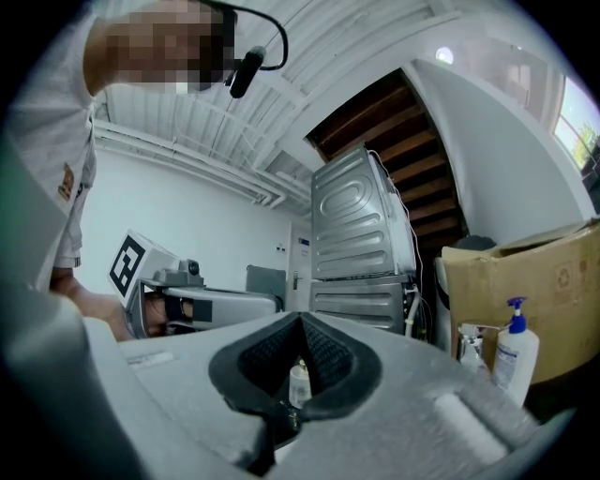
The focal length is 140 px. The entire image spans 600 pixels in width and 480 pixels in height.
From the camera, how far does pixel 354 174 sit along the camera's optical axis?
2.561 ft

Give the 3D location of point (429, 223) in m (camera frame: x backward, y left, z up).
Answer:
(-1.556, -1.770, 0.215)

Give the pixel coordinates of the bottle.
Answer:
[298, 382]

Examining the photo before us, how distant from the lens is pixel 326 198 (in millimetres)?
910

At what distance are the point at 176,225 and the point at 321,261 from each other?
1956 mm

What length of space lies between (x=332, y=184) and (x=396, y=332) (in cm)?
88.2

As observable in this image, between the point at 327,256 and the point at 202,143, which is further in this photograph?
the point at 202,143

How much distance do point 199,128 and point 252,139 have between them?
77.0 cm

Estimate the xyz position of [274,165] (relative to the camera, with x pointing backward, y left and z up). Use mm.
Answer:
(-2026, 418, 1140)

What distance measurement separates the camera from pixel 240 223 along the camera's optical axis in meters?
2.167

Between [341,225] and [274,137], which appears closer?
[341,225]

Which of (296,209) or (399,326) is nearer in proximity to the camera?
(399,326)

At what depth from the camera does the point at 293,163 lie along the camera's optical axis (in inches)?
79.27

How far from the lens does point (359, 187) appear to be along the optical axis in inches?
29.02

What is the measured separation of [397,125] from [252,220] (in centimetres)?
235.2

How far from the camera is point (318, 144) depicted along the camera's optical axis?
153.5 cm

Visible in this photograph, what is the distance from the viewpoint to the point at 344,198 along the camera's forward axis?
2.630 ft

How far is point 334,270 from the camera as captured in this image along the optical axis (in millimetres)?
733
